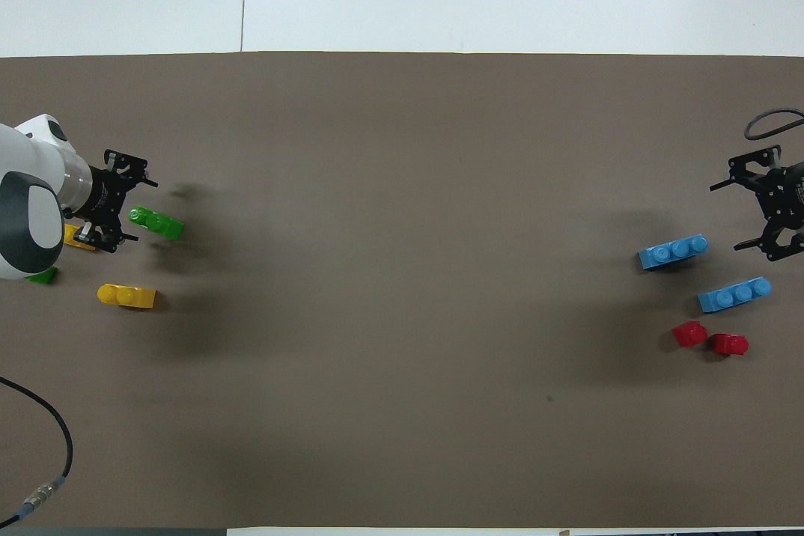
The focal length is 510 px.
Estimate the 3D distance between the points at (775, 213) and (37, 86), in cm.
120.8
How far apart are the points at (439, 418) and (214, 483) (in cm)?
36.9
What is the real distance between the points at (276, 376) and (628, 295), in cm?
59.5
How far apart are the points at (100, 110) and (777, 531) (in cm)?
132.1
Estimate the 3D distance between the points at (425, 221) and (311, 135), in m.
0.249
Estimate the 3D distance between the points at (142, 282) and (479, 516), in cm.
66.9
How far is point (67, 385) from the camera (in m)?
0.838
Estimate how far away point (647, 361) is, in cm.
84.2
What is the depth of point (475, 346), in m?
0.845
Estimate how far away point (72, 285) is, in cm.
85.3
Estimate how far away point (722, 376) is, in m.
0.841
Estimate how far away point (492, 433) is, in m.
0.830
